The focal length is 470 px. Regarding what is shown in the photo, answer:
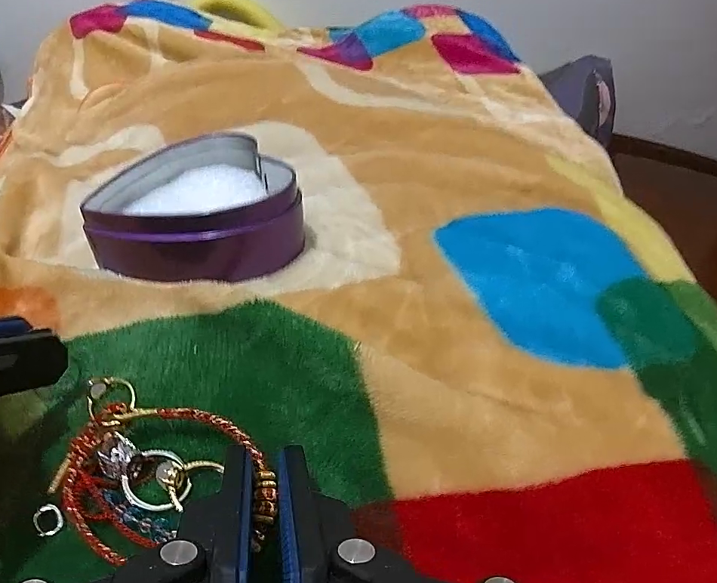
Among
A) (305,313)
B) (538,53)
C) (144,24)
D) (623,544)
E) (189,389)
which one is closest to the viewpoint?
(623,544)

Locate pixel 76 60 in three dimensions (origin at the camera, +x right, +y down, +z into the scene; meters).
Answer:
(-0.372, -0.346, 0.515)

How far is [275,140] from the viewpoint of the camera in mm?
281

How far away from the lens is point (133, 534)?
10.3cm

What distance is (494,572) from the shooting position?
9.9cm

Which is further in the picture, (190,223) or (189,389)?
(190,223)

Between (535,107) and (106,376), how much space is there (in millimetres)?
577

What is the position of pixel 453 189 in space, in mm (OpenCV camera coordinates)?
(51, -54, 239)

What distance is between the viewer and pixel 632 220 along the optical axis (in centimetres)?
23.6

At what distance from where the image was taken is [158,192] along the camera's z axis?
0.748ft

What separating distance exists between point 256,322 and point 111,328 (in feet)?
0.214

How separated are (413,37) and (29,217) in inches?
23.48

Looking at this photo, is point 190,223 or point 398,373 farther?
point 190,223

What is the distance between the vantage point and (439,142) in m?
0.280

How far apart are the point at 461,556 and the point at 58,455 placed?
0.424 feet

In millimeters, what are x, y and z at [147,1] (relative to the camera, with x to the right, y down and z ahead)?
(-321, -512, 628)

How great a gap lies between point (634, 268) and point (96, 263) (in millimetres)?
262

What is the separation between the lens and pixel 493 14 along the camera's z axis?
124.7 cm

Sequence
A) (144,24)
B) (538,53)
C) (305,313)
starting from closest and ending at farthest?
(305,313)
(144,24)
(538,53)

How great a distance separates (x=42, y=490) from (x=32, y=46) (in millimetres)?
1766

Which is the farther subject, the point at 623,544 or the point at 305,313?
the point at 305,313

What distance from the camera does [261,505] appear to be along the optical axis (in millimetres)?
110

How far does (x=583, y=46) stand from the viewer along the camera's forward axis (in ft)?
4.221
